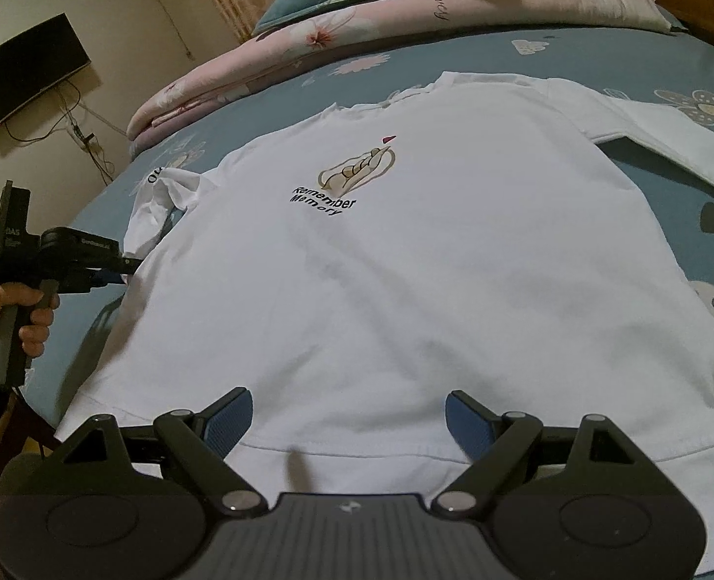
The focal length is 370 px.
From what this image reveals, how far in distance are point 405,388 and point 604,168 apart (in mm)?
205

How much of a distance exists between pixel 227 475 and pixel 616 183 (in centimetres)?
26.5

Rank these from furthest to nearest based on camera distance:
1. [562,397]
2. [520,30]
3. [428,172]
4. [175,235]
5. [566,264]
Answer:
1. [520,30]
2. [175,235]
3. [428,172]
4. [566,264]
5. [562,397]

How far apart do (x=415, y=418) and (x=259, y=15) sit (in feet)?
9.477

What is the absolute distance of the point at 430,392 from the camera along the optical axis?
15.7 cm

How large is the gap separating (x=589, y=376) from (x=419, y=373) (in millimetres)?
80

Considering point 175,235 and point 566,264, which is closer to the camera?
point 566,264

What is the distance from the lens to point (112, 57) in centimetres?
152.0

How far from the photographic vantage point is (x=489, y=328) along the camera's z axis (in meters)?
0.168

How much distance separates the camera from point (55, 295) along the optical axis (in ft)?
0.834

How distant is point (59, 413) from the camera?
27.5cm

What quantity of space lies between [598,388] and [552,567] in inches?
4.68

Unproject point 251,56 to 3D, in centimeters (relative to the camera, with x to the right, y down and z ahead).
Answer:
(-30.9, -70.1, 89.4)

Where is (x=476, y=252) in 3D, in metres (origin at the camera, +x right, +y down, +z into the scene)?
(0.069, -0.022, 0.204)

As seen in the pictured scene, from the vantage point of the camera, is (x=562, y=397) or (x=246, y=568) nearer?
(x=246, y=568)

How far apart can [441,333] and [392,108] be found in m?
0.356

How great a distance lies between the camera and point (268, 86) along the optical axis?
985 millimetres

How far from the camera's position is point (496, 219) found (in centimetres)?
21.6

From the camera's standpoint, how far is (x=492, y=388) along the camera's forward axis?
14.7 cm

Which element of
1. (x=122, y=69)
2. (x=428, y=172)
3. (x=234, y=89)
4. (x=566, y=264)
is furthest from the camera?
(x=122, y=69)

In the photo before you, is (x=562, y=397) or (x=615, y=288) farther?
(x=615, y=288)

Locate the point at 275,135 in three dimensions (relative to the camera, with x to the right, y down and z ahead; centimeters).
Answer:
(-12.2, -23.6, 51.0)

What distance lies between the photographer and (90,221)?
772 mm
